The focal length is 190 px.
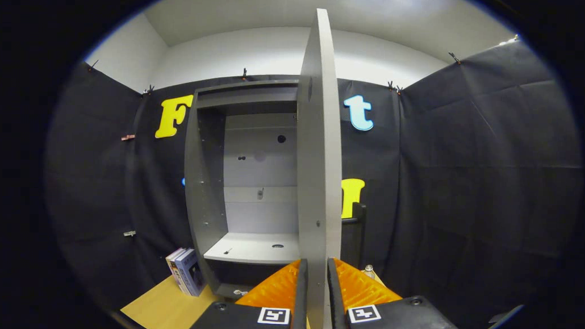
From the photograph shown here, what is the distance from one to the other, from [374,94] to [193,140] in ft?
1.334

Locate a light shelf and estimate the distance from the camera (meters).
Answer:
[254,248], 0.222 meters

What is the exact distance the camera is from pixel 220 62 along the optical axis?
1.442ft

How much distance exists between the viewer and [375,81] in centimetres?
42.5

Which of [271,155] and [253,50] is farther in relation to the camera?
[253,50]

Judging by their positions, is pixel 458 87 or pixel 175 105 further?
pixel 175 105

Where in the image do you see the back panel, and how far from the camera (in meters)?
(260, 167), 0.295 meters

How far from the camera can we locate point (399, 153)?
0.383 m

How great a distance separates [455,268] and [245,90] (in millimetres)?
486

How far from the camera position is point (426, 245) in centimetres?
27.7

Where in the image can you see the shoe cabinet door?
[320, 167]

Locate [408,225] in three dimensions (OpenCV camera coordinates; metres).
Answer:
(0.253, 0.151, 0.333)

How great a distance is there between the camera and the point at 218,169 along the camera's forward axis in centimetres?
28.0

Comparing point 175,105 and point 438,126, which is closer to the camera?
point 438,126

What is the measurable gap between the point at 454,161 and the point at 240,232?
0.405m

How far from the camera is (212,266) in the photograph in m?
0.202

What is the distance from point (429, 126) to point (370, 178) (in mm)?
189

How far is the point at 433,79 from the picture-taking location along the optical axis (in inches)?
10.93

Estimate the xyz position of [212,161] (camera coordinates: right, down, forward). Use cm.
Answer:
(-12.1, -0.8, 26.2)

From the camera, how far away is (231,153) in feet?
0.983

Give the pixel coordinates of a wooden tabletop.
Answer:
(166,307)
